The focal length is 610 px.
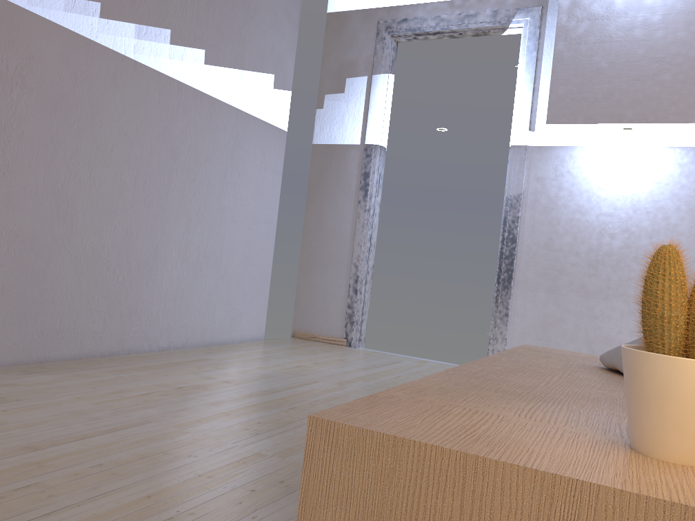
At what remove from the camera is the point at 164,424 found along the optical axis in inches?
68.7

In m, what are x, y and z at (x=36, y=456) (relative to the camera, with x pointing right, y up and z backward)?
(-0.70, -0.44, -1.38)

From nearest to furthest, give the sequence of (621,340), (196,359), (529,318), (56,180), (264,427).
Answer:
(264,427) < (56,180) < (196,359) < (621,340) < (529,318)

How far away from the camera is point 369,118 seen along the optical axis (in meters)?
3.94

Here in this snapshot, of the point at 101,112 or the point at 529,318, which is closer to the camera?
the point at 101,112

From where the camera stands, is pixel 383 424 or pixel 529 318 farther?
pixel 529 318

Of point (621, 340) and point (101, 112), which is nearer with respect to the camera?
point (101, 112)

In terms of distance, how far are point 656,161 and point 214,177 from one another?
2.32 metres

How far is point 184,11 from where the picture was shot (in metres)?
2.94

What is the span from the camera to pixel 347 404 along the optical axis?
2.88ft

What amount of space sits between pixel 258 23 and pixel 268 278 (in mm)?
1488

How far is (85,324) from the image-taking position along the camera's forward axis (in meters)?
2.59

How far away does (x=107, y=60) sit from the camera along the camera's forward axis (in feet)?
8.42

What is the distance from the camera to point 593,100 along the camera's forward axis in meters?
3.14

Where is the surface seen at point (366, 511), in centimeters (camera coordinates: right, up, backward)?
(2, -31, -75)

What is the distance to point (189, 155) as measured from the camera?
10.0 ft

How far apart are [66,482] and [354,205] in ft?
9.49

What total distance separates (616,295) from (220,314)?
7.03ft

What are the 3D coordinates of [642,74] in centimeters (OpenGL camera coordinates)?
(147, 92, -304)

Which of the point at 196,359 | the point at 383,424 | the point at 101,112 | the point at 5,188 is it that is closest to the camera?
the point at 383,424

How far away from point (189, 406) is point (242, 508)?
812mm

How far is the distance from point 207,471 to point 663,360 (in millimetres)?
1035

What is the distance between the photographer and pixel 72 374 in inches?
89.2
